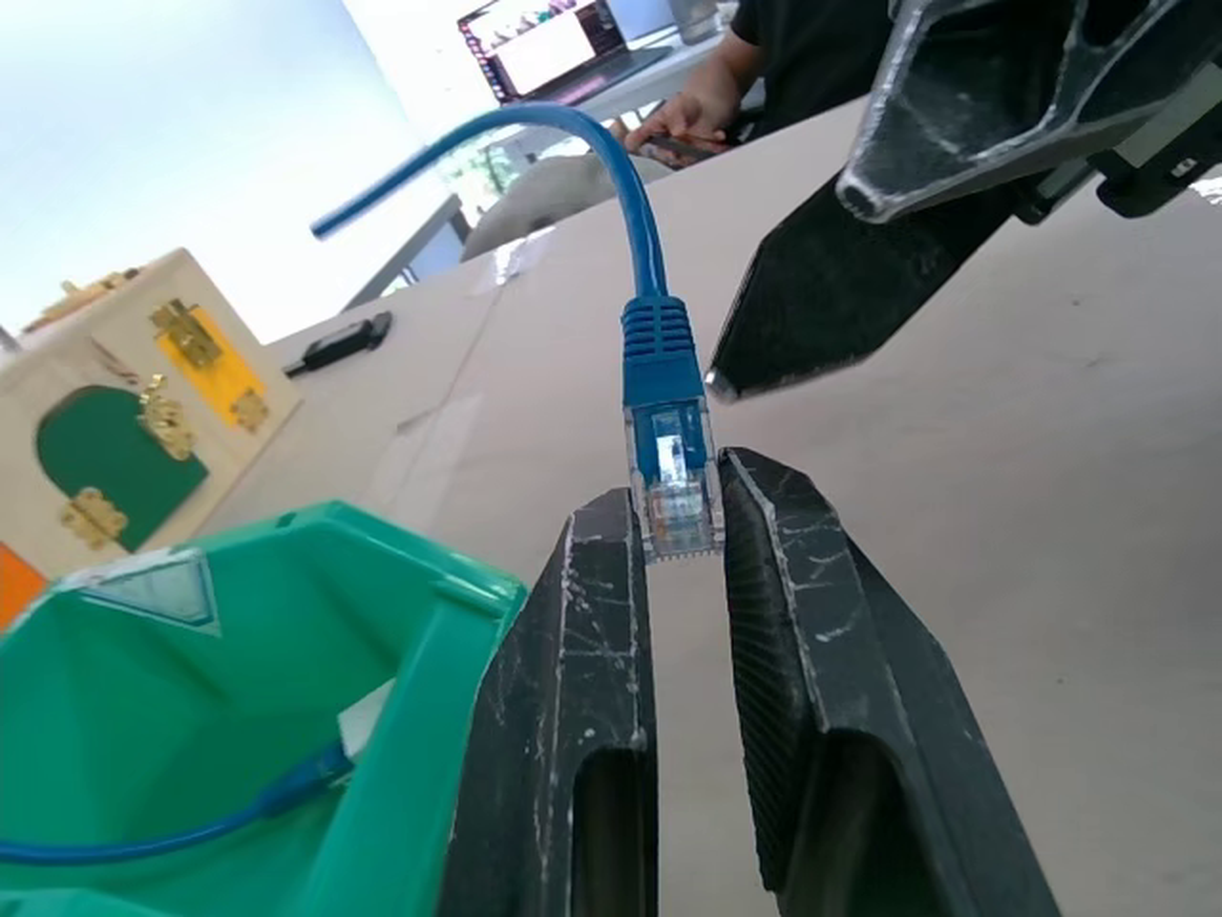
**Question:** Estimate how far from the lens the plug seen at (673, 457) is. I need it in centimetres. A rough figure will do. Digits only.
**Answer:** 10

